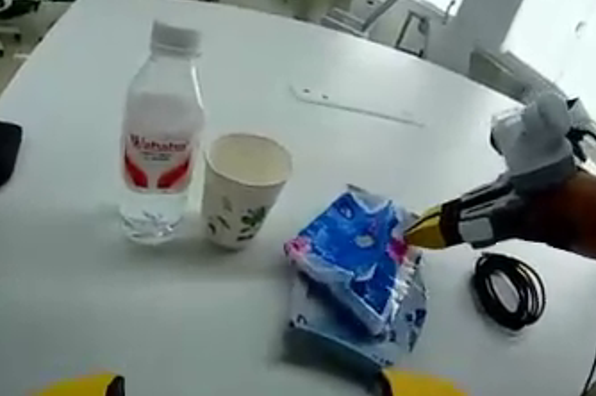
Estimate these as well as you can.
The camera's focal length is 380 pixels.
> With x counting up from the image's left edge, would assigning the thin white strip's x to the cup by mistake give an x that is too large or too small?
Too large
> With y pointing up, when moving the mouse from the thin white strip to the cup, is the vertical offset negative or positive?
Negative
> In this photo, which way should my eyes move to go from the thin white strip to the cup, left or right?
Left
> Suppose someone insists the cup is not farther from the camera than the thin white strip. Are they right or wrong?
Right
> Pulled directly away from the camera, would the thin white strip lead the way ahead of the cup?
Yes
